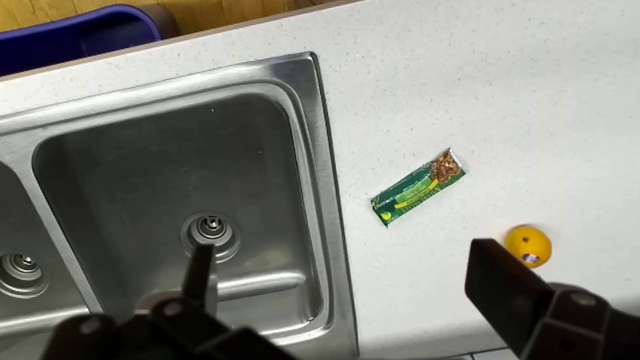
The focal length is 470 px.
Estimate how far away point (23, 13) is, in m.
1.119
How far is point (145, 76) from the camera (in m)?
0.572
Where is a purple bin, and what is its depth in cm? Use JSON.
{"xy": [45, 49], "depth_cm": 91.3}
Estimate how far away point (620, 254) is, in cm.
72.4
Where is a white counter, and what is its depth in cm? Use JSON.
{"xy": [416, 96], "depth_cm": 59.1}
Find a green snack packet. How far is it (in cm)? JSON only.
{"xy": [418, 187], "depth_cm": 65.8}
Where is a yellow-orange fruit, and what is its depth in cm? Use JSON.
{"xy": [529, 245], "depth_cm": 68.8}
